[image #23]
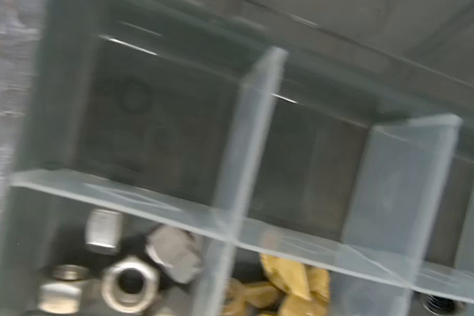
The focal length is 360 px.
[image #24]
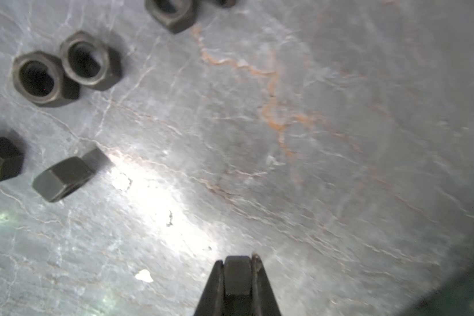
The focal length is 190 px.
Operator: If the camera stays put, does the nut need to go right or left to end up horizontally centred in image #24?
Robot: right
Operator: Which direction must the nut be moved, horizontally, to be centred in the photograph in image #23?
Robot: right
